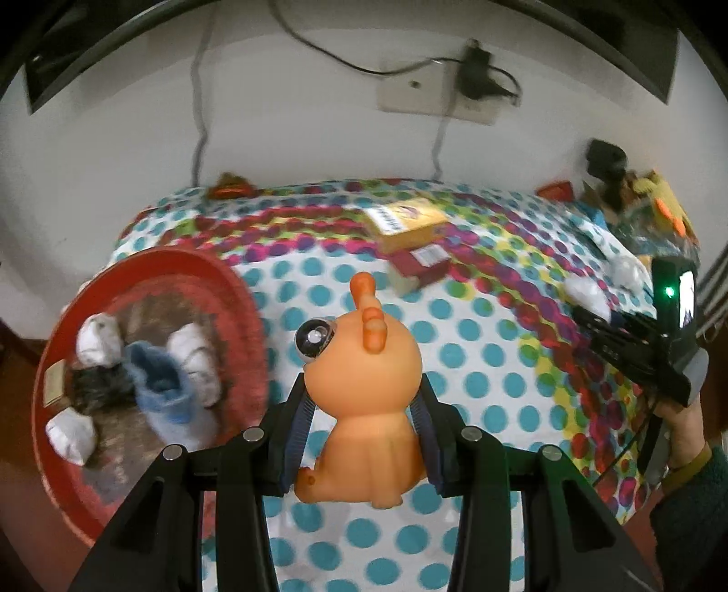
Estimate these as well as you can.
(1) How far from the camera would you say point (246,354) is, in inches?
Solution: About 9.1 in.
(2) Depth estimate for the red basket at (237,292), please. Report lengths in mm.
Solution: About 224 mm.
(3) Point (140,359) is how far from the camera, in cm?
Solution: About 13.4 cm.
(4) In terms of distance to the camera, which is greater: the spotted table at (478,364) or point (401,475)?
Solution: The spotted table at (478,364).
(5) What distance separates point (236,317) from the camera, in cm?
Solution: About 25.1 cm.
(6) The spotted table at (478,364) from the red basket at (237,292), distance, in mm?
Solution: About 221 mm.
